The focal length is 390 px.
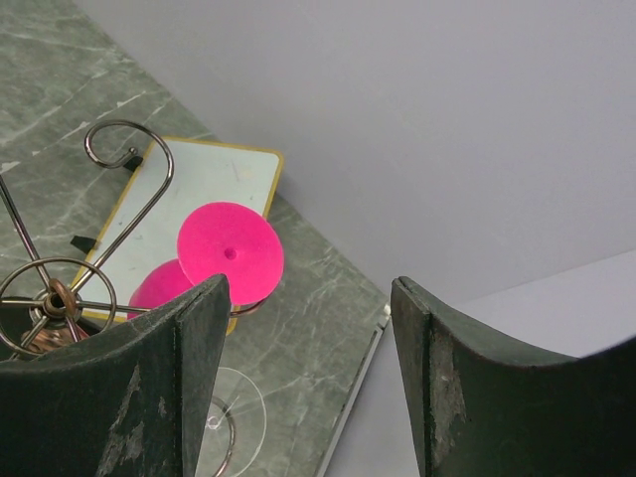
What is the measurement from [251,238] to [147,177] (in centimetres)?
36.6

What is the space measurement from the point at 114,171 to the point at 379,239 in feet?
1.46

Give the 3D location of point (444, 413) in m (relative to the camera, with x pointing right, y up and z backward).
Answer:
(0.026, -0.038, -0.083)

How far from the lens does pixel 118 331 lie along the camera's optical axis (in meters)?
0.10

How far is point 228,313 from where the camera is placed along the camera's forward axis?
0.490 feet

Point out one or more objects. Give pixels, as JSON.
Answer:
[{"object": "clear glass", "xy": [225, 409]}, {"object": "pink glass", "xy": [231, 250]}]

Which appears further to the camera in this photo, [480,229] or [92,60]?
[92,60]

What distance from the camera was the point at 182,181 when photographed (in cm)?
56.8

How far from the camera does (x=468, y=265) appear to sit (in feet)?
2.11

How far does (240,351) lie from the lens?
0.59 metres

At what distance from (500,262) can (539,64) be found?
0.977 feet

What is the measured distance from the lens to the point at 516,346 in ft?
0.26

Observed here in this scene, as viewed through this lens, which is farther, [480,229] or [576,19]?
[480,229]

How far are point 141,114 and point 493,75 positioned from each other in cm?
54.0

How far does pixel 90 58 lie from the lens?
633 mm

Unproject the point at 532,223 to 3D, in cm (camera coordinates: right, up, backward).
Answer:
(29.0, 1.8, -54.5)

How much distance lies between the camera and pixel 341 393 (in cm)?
66.1

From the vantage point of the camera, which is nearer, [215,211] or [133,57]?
[215,211]
